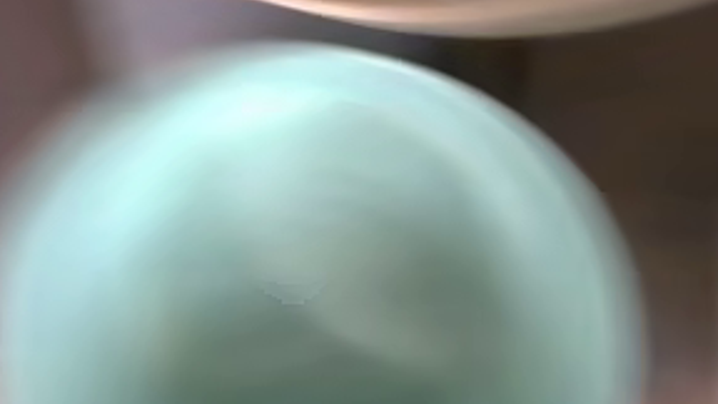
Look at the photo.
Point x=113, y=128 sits 8.3 inches from the camera.
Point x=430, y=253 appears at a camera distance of 8.4 inches.
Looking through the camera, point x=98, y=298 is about 8.6 inches away.
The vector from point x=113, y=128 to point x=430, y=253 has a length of 3.4 inches.
